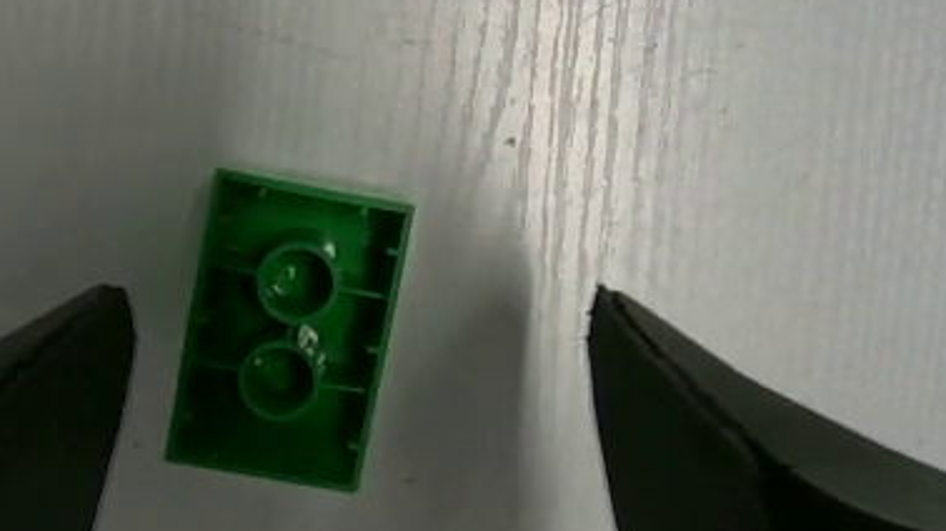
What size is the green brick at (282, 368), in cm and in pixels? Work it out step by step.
Actual size ≈ 4.7 cm
Endpoints: (263, 476), (314, 187)
Size in the image = √((314 - 263)² + (476 - 187)²) = 293 px
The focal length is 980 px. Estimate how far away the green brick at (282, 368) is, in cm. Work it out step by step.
Depth = focal length × actual size / size in the image = 980 × 4.7 / 293 = 15.7 cm
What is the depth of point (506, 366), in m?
0.18
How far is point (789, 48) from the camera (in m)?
0.18
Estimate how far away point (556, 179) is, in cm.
17.7
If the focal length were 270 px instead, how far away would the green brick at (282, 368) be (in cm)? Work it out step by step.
Depth = focal length × actual size / size in the image = 270 × 4.7 / 293 = 4.3 cm
